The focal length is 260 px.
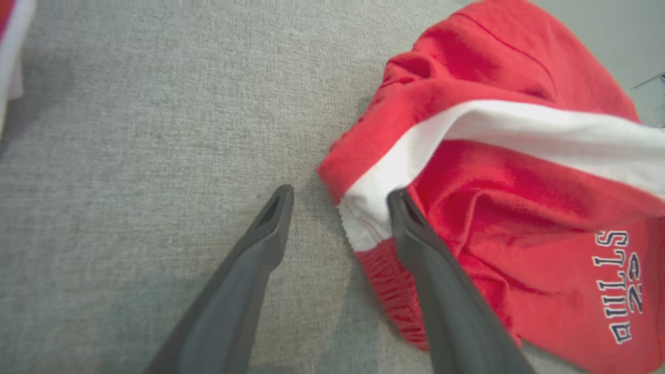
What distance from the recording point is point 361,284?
0.107m

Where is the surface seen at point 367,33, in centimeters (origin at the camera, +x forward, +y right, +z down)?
(17.1, 2.4, -9.9)

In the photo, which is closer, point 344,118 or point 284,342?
point 284,342

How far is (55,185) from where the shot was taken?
0.082 metres

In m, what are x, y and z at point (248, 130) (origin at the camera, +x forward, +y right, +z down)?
(0.114, -0.038, -0.022)

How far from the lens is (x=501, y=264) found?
4.35 inches

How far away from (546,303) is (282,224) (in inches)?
5.03

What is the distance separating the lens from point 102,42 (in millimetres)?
105

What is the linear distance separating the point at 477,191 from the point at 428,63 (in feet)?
0.188

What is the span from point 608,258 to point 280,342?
17.7 cm

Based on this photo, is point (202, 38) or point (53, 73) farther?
point (202, 38)

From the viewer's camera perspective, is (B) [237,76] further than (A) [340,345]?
Yes

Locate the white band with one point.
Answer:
(519, 130)

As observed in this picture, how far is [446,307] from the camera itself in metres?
0.063

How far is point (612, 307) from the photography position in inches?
4.84

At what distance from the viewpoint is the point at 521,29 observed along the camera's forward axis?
0.112 meters

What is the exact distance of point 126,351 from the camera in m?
0.075

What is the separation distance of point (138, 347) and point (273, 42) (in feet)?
0.475
